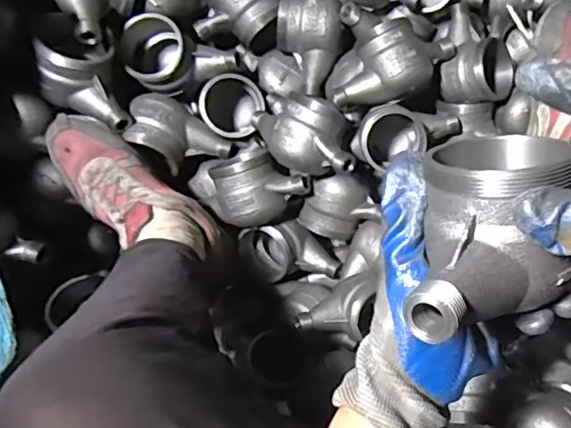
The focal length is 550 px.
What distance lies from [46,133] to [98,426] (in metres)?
0.459

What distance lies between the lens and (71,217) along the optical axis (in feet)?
2.477

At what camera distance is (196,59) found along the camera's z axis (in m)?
0.722

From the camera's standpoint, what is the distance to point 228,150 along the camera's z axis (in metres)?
0.746

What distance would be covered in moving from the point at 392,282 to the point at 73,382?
0.178 meters

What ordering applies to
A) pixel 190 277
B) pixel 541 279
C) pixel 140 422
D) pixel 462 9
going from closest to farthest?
1. pixel 541 279
2. pixel 140 422
3. pixel 190 277
4. pixel 462 9

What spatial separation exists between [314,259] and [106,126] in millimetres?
282

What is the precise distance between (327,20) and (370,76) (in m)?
0.100

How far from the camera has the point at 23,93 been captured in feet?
2.223

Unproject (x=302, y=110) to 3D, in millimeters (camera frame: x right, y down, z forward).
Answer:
(24, -116, 652)

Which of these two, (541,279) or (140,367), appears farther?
(140,367)

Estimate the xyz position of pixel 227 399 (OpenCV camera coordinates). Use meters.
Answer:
(-0.032, 0.112, 0.340)

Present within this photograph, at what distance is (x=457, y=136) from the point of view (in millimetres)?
700

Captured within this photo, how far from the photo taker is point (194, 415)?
0.322 m

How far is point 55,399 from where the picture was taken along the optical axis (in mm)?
316

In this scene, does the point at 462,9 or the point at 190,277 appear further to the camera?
the point at 462,9

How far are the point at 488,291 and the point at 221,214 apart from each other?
1.673 ft

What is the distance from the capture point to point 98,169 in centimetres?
66.3

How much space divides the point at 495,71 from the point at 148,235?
18.82 inches

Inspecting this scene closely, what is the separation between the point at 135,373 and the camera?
1.066 feet

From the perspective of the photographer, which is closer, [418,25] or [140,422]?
[140,422]

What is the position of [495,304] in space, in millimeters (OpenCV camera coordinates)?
(96, 41, 236)

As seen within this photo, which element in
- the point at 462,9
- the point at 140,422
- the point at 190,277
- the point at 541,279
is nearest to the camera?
the point at 541,279
